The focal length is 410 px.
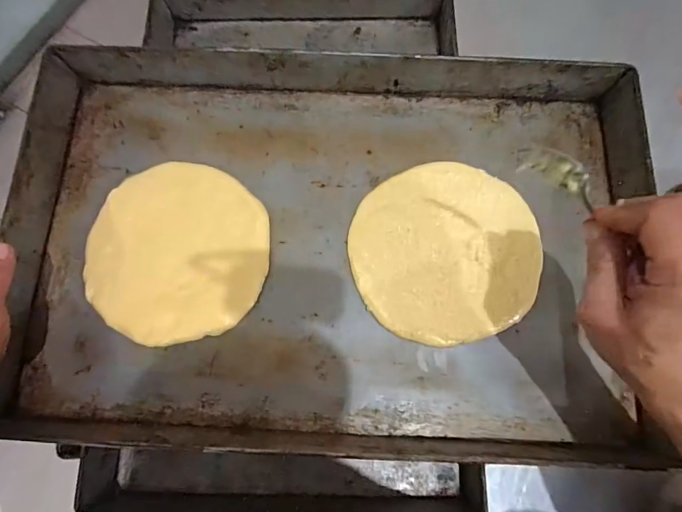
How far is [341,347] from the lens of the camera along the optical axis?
445mm

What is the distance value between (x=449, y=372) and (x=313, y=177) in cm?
26.9

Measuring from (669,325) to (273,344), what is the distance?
13.44 inches

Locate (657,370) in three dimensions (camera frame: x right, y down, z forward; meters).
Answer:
(0.198, 0.072, 0.259)

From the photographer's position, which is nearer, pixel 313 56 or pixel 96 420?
pixel 96 420

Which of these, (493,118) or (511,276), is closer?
(511,276)

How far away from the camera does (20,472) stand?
121.3 centimetres

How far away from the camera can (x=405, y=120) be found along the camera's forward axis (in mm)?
510

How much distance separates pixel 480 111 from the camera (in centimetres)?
51.3

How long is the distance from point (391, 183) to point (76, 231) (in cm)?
37.0

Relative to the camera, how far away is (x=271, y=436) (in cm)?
42.9

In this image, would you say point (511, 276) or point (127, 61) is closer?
point (511, 276)

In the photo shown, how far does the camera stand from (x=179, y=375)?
0.44 meters

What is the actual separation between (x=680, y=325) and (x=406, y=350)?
24.2 centimetres

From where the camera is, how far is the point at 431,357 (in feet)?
1.45

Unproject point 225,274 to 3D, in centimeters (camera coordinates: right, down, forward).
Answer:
(-12.8, 2.1, 45.7)

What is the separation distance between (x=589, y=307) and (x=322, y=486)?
0.35 metres

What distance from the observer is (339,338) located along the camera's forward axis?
0.45 m

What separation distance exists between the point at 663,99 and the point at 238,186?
2.204 feet

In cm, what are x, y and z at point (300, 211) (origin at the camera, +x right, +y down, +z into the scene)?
(-4.8, -5.2, 48.2)

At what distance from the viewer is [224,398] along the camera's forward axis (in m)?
0.44
